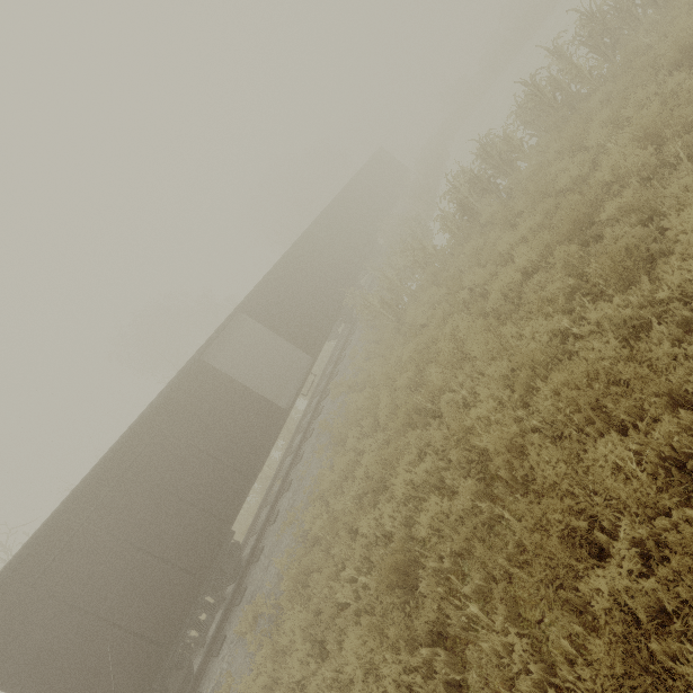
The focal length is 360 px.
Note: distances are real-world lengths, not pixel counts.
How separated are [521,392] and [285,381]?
13.5 metres

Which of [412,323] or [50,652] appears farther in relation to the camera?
[412,323]

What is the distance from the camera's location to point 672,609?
2.68 metres

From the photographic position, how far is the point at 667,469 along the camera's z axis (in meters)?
3.19

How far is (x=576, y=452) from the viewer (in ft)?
12.2

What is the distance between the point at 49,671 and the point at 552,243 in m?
12.2

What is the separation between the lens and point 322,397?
1457cm

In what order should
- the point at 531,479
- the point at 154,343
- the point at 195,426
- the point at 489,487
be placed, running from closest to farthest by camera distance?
1. the point at 531,479
2. the point at 489,487
3. the point at 195,426
4. the point at 154,343

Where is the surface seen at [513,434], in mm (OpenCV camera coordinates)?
(2051, 1082, 4411)

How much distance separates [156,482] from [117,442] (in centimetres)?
143

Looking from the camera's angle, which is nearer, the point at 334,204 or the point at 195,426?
the point at 195,426

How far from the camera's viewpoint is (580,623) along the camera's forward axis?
3.10 m

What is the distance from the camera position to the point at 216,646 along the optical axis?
8547 millimetres

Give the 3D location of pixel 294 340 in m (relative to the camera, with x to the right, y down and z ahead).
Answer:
(-2.07, -0.22, 14.39)

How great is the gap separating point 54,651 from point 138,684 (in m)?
1.70

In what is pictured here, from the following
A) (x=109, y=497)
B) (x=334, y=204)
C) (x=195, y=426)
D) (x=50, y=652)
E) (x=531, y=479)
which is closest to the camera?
(x=531, y=479)

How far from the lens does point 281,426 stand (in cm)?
1180

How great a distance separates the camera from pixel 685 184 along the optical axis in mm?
4589

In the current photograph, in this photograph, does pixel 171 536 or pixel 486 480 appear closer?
pixel 486 480

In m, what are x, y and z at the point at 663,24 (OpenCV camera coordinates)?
(7.17, -7.30, 8.20)
